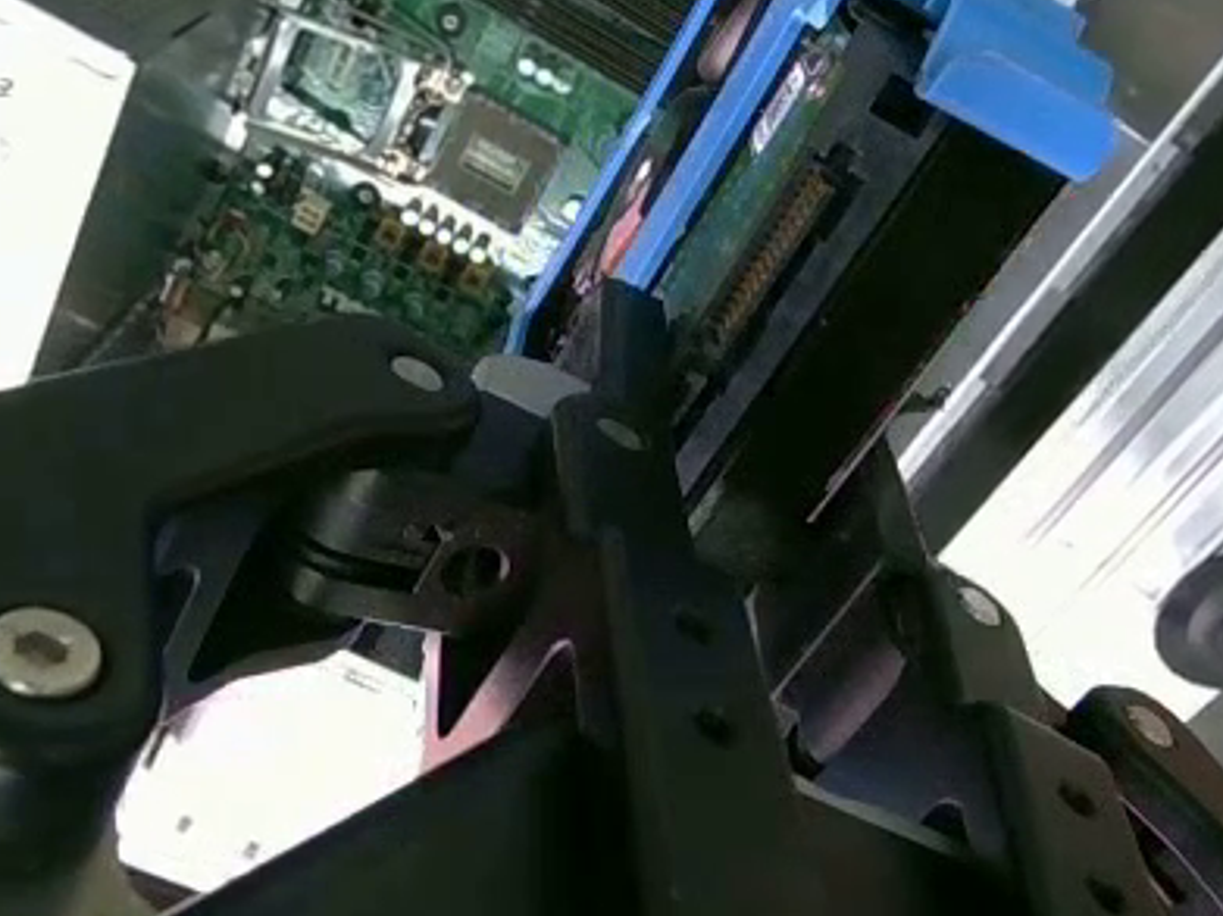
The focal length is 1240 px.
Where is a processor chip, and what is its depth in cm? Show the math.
Location: (495, 157)
Opposite edges: (442, 134), (541, 188)
Size in the image = sqrt((541 - 442)**2 + (188 - 134)**2) = 113 px
True size ~ 4.2 cm
Distance = focal length * true size / size in the image = 1240 * 4.2 / 113 = 46.1 cm
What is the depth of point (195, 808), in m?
0.688
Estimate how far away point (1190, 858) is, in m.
0.107
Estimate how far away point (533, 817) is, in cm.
7.8
